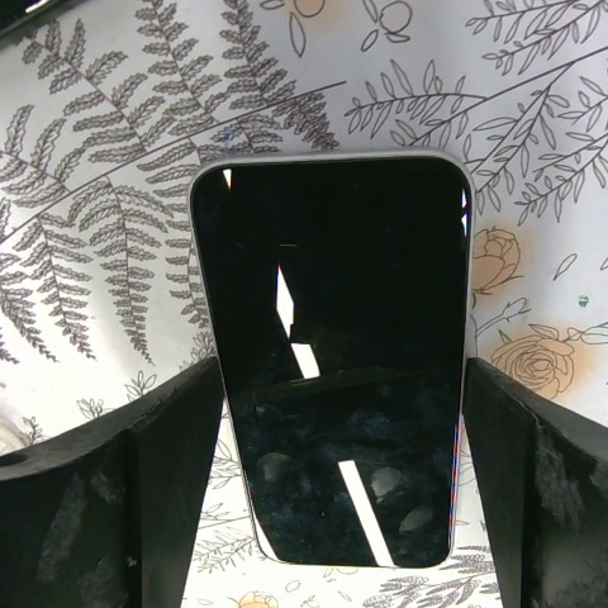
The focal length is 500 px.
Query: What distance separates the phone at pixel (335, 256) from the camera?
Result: It's about 129 mm away.
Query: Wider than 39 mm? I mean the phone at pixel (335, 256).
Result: Yes
